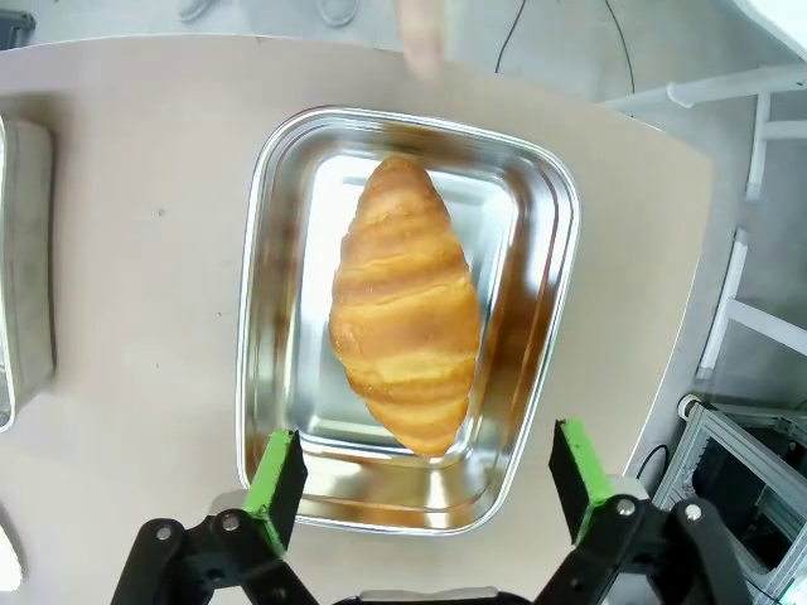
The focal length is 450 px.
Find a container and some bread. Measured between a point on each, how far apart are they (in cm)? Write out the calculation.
Container: at (536, 241), depth ≈ 19.3 cm
Bread: at (404, 304), depth ≈ 18.0 cm
Difference across the image ≈ 6.5 cm
Depth difference = 19.3 - 18.0 = 1.3 cm
Total distance = sqrt(difference across the image^2 + depth difference^2) = sqrt(6.5^2 + 1.3^2) = 6.6 cm
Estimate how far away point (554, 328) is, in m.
0.177
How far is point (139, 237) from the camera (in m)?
0.211
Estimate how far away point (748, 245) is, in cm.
115.5
